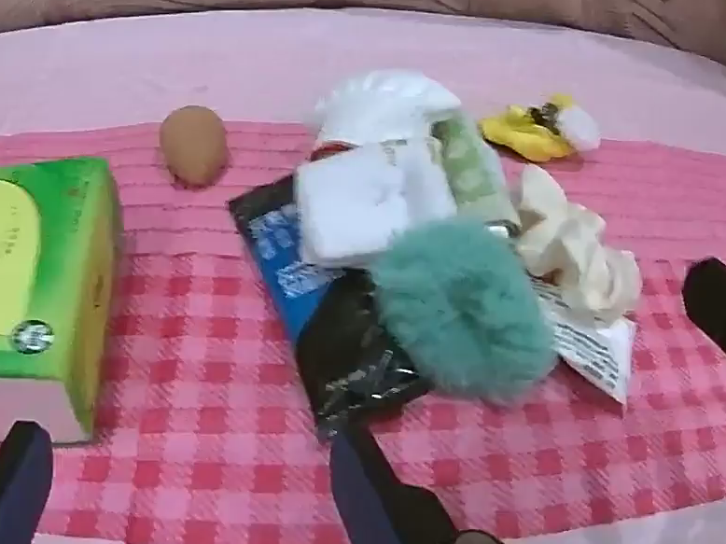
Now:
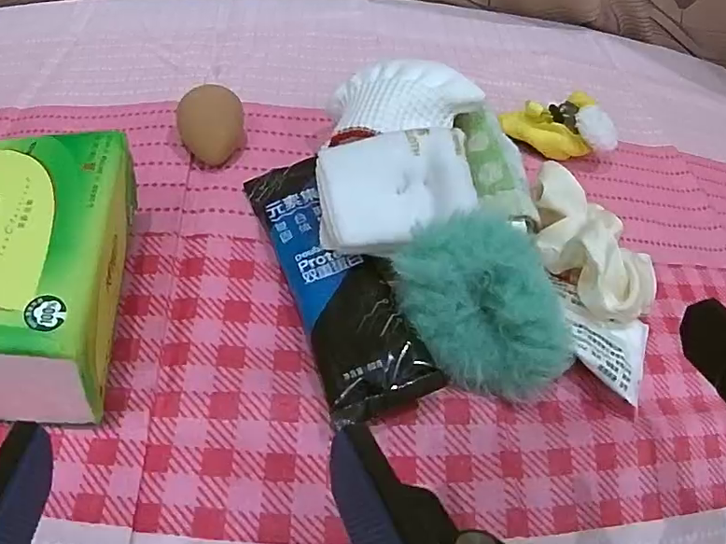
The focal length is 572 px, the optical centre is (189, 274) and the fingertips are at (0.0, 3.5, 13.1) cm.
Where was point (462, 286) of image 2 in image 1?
[442, 294]
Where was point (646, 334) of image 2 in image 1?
[633, 331]
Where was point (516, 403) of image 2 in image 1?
[502, 406]
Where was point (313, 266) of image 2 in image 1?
[295, 280]
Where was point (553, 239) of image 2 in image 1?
[535, 241]
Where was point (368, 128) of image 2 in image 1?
[345, 141]
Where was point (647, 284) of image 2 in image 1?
[630, 281]
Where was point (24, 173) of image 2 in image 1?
[10, 200]
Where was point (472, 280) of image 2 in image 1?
[452, 287]
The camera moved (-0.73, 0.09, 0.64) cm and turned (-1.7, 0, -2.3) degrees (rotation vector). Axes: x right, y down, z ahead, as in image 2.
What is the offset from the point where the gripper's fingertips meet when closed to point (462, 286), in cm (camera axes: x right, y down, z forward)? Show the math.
In image 1: (442, 294)
Lens distortion: too large to triangulate
Depth by eye: about 21.7 cm
Right of the camera: about 11.3 cm
Down from the camera: about 0.5 cm
Offset = (right, down, depth) - fingertips = (11.3, 0.5, 21.7) - (0.0, 3.5, 13.1) = (11.3, -3.0, 8.6) cm
Between the fingers? no
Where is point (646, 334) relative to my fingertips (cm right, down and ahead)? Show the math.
In image 1: (633, 331)
Lens distortion: too large to triangulate
Depth by eye: about 22.8 cm
Right of the camera: about 24.0 cm
Down from the camera: about 3.1 cm
Offset = (right, down, depth) - fingertips = (24.0, 3.1, 22.8) - (0.0, 3.5, 13.1) = (24.0, -0.4, 9.7) cm
Between the fingers? no
